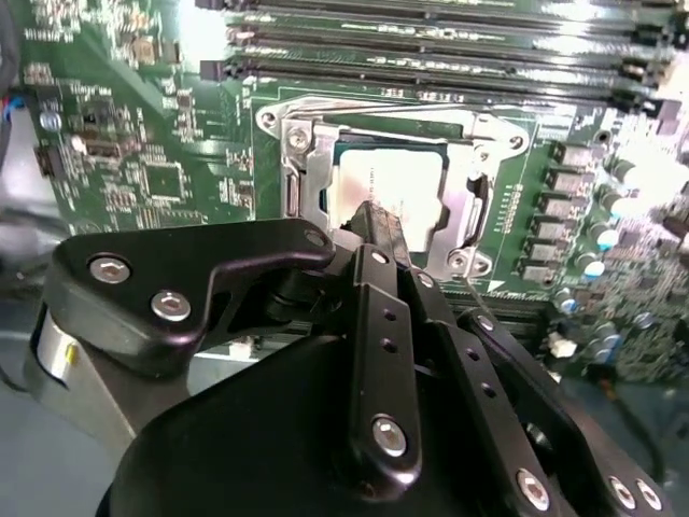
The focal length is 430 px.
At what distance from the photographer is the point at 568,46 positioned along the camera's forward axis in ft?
0.472

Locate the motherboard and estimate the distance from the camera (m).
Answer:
(141, 173), 0.180 m

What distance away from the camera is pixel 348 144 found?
6.39 inches

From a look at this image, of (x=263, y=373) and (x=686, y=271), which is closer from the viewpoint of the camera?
(x=263, y=373)

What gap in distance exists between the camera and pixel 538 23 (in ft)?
0.462

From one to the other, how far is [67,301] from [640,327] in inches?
9.25

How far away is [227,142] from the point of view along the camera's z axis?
0.171 m

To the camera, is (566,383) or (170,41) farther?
(566,383)

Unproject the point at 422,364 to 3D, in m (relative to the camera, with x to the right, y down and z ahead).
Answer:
(0.019, 0.026, 0.101)

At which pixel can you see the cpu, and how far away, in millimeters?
(393,183), 166 millimeters

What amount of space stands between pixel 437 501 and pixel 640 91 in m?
0.149

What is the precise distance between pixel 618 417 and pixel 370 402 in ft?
0.639

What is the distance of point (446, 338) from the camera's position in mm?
99

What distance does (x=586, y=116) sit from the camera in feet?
0.515

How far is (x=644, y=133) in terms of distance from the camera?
159mm

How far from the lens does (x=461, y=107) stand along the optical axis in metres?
0.157

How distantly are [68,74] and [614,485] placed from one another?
210 millimetres

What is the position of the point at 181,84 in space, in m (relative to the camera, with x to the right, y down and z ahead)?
(-0.061, -0.064, 0.160)

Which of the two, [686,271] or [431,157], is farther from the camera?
[686,271]
